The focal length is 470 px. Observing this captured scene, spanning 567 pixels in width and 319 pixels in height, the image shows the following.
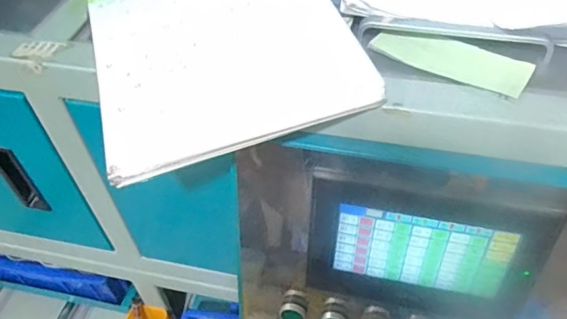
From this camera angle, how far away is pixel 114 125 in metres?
0.34

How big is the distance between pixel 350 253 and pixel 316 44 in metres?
0.19

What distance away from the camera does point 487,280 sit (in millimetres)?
427

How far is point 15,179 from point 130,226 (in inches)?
5.79

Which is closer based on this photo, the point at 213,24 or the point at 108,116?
the point at 108,116

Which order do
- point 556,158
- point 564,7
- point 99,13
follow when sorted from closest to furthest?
1. point 556,158
2. point 564,7
3. point 99,13

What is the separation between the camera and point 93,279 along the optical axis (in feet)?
2.48

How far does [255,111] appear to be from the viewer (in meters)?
0.35

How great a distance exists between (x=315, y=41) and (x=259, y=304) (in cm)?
55.8

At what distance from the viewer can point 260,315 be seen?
0.80 meters

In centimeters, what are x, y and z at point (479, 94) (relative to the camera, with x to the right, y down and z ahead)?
(15.4, -5.1, 36.4)

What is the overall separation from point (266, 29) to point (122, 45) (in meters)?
0.12

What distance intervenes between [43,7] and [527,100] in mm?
531

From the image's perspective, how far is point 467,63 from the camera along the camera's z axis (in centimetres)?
38.9

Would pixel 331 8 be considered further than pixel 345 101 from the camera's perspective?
Yes

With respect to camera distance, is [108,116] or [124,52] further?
[124,52]

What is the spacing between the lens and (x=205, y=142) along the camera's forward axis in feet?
1.12

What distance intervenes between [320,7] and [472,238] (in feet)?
0.78

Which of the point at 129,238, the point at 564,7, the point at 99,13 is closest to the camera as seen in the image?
the point at 564,7

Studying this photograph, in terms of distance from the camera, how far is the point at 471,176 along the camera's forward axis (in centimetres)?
39.4

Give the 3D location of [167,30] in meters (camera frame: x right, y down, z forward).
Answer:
(-0.102, -0.113, 0.410)

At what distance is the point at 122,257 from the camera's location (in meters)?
0.66

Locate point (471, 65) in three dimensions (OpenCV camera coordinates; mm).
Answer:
(157, -79, 386)
